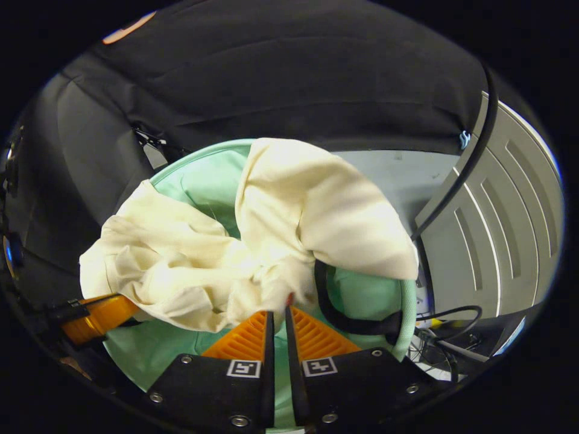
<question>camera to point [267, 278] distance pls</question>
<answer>17.4 centimeters</answer>
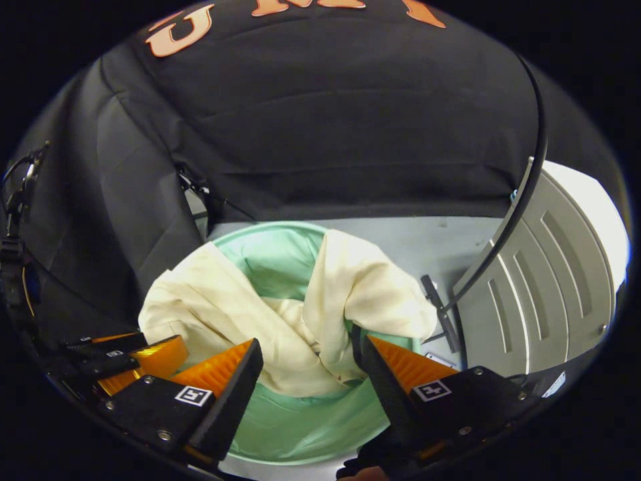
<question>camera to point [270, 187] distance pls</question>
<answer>98.3 centimeters</answer>
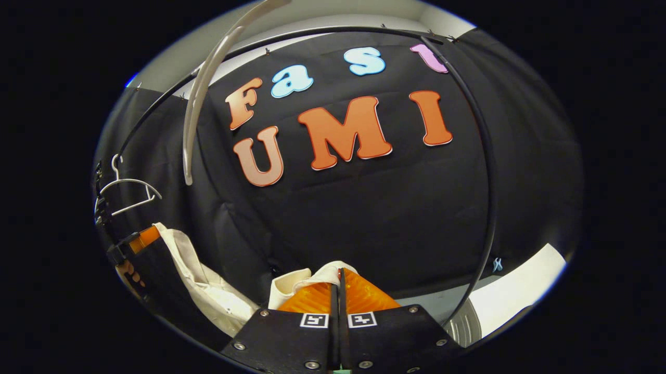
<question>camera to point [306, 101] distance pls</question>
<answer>70.0 centimeters</answer>
